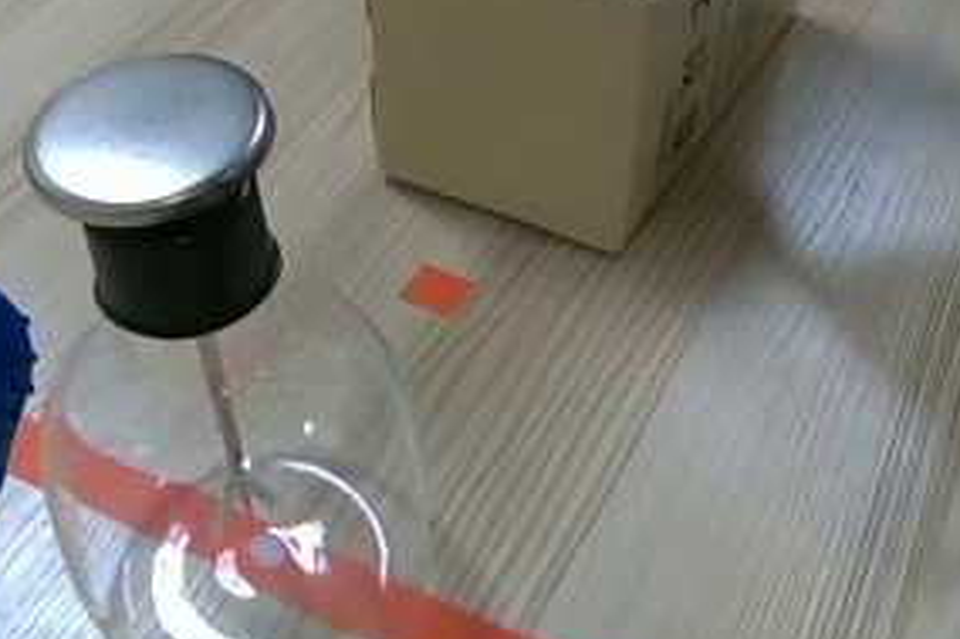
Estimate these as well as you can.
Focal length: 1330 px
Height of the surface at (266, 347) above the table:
10.2 centimetres.
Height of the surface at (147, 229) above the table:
14.2 centimetres.
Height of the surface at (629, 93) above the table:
6.8 centimetres.
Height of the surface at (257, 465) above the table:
7.8 centimetres.
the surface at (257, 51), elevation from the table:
0.0 centimetres.
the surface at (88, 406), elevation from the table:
8.7 centimetres.
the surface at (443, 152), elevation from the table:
2.1 centimetres.
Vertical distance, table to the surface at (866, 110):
0.0 centimetres.
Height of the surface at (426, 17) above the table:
7.4 centimetres.
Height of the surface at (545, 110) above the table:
5.2 centimetres.
